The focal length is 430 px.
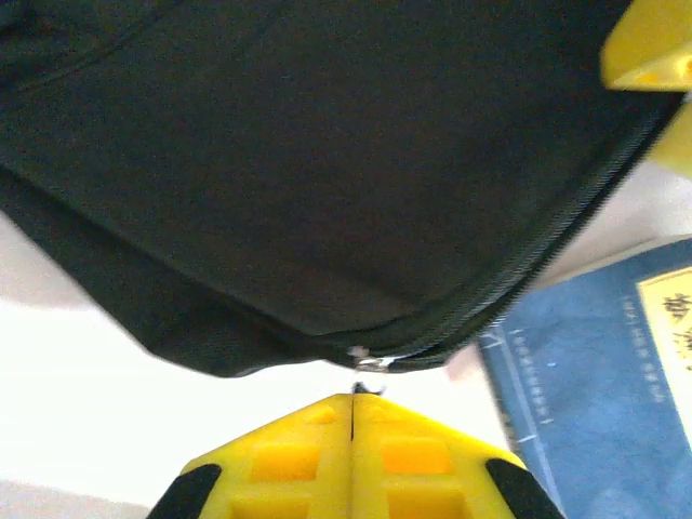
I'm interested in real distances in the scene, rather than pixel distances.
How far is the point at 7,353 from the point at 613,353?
0.28 metres

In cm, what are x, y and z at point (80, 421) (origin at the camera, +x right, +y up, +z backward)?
(-11.5, -7.1, -18.2)

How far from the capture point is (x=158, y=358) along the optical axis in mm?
185

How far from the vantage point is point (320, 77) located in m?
0.20

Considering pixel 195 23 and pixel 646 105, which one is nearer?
pixel 646 105

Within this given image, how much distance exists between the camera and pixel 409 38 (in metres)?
0.20

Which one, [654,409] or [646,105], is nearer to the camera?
[646,105]

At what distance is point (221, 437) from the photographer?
0.19m

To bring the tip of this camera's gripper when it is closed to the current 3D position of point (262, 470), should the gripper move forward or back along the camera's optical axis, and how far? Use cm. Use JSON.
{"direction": "back", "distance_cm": 2.5}

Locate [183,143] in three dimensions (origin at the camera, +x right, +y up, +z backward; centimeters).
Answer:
(-7.7, 5.3, -19.8)

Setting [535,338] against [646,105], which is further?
[535,338]

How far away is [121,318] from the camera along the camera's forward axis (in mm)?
186

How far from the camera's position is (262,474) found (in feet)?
0.23

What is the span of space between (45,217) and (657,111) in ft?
0.83

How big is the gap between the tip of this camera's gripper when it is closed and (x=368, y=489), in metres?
0.04

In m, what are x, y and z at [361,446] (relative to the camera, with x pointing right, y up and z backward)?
(0.002, -0.031, -0.069)

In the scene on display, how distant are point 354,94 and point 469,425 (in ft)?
0.56

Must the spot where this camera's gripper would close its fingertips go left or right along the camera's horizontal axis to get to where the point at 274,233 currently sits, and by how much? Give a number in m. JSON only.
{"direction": "left", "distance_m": 0.034}

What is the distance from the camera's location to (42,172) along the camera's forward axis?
190 millimetres

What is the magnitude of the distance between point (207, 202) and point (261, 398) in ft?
0.31

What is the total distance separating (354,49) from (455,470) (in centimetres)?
18.9

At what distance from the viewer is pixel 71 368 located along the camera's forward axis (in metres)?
0.18

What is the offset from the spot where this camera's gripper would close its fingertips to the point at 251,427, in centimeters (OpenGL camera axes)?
(-4.5, -4.3, -10.0)

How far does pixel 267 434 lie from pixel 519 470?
0.133 ft

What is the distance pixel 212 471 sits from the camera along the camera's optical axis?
6.2cm
